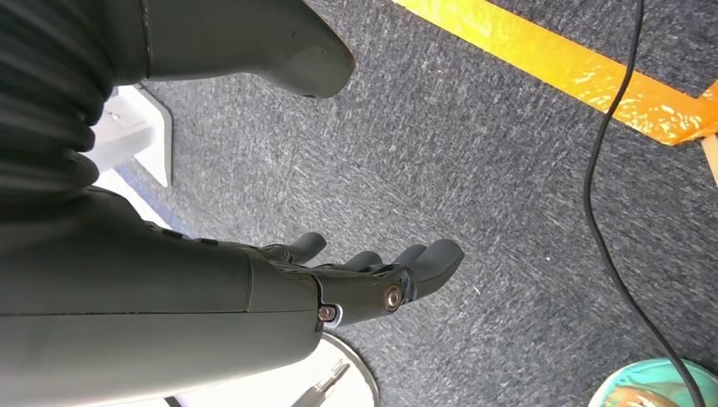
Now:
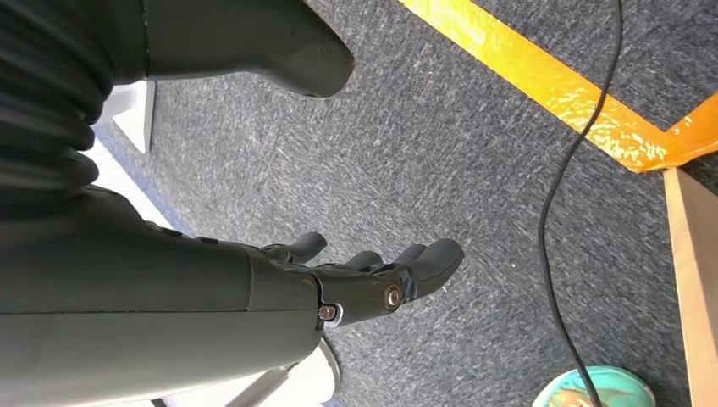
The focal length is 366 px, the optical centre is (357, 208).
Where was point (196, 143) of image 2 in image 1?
[214, 171]
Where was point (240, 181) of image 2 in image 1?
[260, 204]
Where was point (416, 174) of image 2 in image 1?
[435, 175]
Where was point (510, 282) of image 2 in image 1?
[547, 277]
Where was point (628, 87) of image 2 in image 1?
[650, 57]
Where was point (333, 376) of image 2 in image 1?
[371, 394]
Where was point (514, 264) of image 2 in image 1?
[549, 258]
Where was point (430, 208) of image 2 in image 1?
[454, 208]
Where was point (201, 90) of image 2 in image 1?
[216, 119]
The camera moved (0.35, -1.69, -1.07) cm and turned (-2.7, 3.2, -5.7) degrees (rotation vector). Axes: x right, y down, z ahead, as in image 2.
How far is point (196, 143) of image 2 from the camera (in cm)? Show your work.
In image 1: (214, 171)
Lens distortion: small
Without the rotation = (214, 171) rotated by (2.7, -3.2, 5.7) degrees = (194, 137)
Disparity in y = 137 - 143 = -6 px, too small to triangulate
Estimated depth ≈ 116.6 cm
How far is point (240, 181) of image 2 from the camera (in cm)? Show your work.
In image 1: (260, 204)
Lens distortion: small
Without the rotation = (260, 204) rotated by (2.7, -3.2, 5.7) degrees = (239, 176)
Disparity in y = 176 - 181 = -5 px, too small to triangulate
Estimated depth ≈ 109.5 cm
